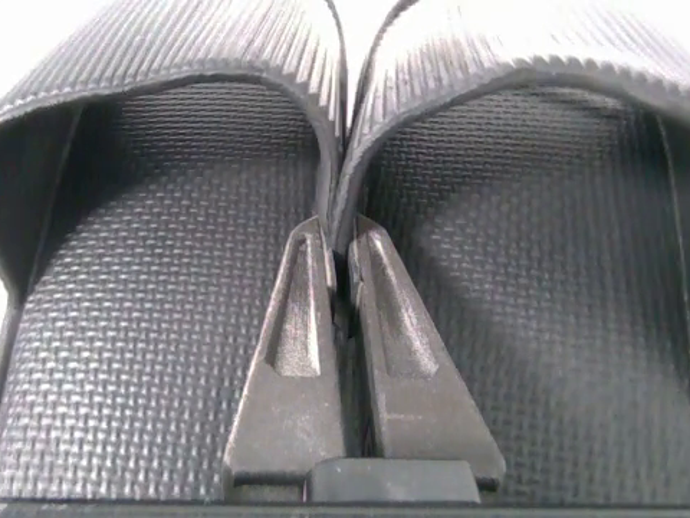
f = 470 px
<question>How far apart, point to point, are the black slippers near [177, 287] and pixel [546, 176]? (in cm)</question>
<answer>~17.2 cm</answer>
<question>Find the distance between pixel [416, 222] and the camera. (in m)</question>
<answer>~0.210 m</answer>
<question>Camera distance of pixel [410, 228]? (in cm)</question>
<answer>~20.9 cm</answer>
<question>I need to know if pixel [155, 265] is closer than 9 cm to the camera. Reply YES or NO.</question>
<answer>NO</answer>
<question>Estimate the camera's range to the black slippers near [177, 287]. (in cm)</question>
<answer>~19.6 cm</answer>
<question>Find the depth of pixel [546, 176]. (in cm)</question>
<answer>~21.9 cm</answer>
